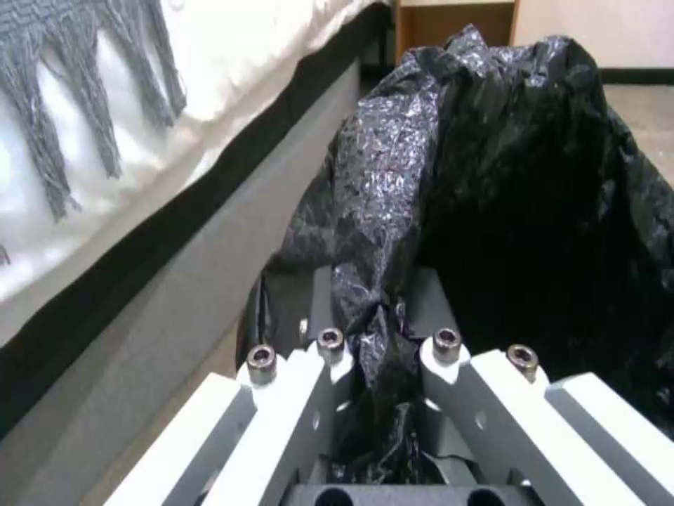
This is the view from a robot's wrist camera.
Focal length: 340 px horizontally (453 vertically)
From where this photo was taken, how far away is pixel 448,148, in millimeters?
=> About 148 mm.
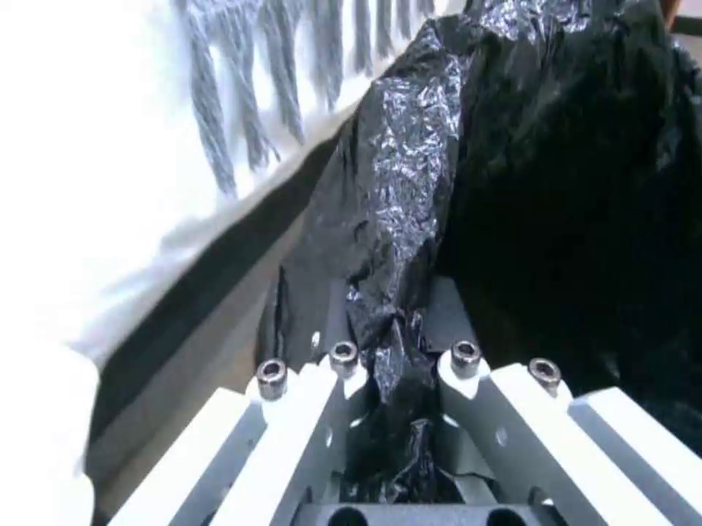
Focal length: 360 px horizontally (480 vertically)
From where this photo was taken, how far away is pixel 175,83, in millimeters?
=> About 248 mm.
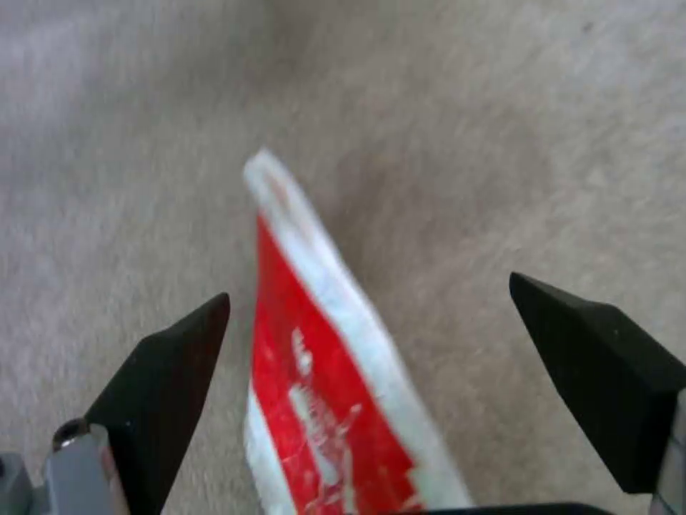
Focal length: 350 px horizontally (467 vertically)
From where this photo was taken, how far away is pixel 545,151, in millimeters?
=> About 242 mm.
